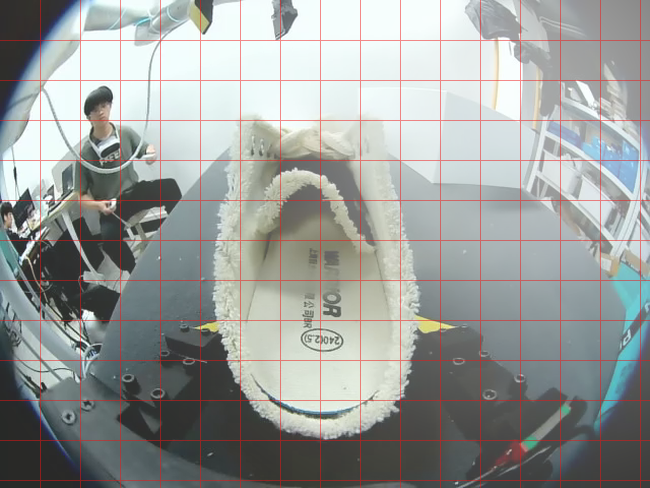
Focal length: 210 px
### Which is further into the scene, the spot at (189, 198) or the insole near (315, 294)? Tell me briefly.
The spot at (189, 198), by depth.

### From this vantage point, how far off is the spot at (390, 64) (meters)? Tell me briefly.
Roughly 1.029 m from the viewpoint.

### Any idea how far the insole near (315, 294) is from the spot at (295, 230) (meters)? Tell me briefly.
The distance is about 0.050 m.

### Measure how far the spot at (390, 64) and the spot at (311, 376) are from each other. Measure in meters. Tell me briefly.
Around 1.630 m, point to point.

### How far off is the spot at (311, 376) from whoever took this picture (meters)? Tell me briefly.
It's roughly 0.071 m from the lens.

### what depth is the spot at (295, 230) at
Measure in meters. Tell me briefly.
The depth is 0.140 m.

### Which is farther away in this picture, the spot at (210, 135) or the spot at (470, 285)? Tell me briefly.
That's the spot at (210, 135).

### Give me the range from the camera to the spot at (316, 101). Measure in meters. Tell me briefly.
Roughly 1.195 m from the viewpoint.

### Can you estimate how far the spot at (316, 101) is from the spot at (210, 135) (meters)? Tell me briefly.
Just about 0.778 m.

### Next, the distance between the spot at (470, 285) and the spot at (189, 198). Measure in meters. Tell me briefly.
I'd say 0.343 m.

